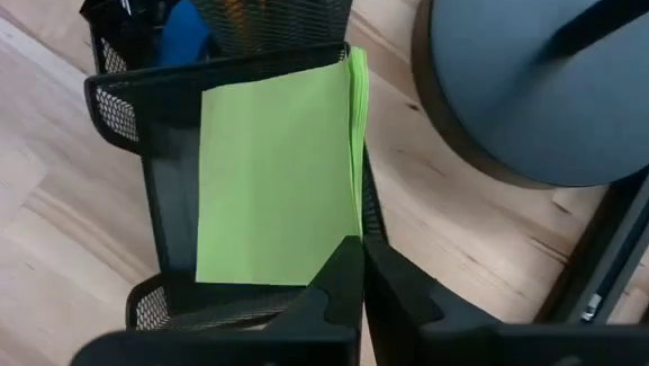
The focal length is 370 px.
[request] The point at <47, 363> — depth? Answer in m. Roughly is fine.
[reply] about 0.18 meters
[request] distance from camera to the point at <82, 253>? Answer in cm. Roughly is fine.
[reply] about 18 centimeters
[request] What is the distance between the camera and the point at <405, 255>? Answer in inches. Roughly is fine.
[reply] about 8 inches
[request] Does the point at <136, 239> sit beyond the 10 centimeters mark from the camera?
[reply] yes
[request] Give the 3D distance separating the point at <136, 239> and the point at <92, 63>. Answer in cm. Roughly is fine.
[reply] about 9 centimeters
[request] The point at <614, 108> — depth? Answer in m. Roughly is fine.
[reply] about 0.18 meters
